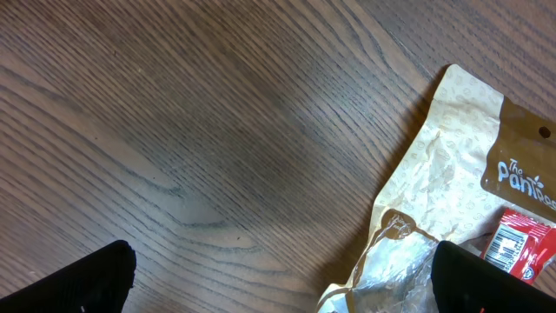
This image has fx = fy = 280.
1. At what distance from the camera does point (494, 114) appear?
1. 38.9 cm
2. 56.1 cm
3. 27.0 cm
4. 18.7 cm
4. 18.7 cm
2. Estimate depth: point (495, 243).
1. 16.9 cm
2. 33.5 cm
1. 16.9 cm
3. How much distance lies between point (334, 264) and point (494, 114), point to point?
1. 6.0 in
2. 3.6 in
1. 6.0 in
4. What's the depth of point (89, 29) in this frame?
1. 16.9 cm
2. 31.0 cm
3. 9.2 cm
1. 16.9 cm
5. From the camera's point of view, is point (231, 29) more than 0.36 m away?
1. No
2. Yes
1. No
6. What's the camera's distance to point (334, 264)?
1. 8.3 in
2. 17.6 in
1. 8.3 in
